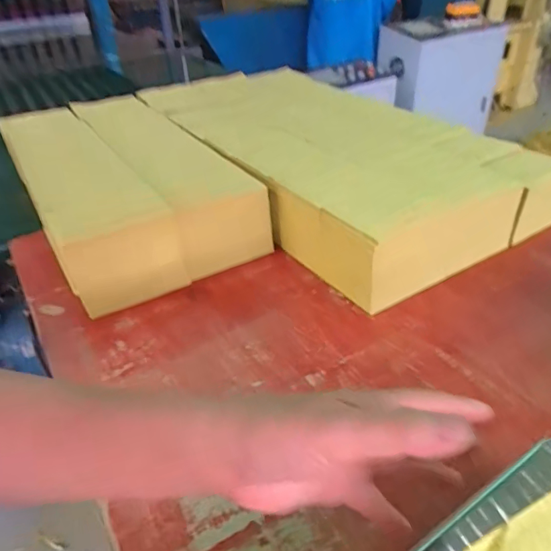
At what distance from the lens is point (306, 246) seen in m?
0.75

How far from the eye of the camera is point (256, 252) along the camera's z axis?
0.80 metres

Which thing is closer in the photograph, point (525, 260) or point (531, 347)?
point (531, 347)

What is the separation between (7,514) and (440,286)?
1.30 m

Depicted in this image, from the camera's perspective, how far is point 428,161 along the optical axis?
813mm

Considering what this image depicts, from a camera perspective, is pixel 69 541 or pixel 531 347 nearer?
pixel 531 347

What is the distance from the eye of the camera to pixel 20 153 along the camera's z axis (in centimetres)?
112.7

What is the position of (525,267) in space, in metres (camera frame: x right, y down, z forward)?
(0.417, -0.013, 0.769)

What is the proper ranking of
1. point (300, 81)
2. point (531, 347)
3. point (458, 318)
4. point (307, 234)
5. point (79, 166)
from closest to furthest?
point (531, 347) → point (458, 318) → point (307, 234) → point (79, 166) → point (300, 81)

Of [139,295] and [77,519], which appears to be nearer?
[139,295]

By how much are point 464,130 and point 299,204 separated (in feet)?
1.66

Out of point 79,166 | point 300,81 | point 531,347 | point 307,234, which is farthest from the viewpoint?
point 300,81

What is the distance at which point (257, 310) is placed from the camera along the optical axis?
2.207ft

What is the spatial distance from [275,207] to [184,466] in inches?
22.27

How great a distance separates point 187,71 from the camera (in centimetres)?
231.0

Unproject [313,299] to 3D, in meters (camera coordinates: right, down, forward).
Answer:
(0.057, 0.036, 0.692)

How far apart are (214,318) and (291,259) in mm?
206

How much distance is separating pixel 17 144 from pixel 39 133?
5.8cm

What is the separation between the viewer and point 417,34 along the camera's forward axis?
241.1cm

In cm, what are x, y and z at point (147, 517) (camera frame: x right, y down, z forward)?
(-12.2, 23.0, 43.8)

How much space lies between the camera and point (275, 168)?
0.94 meters

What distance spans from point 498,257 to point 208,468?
68.6 cm

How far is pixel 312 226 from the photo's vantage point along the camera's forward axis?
709 millimetres
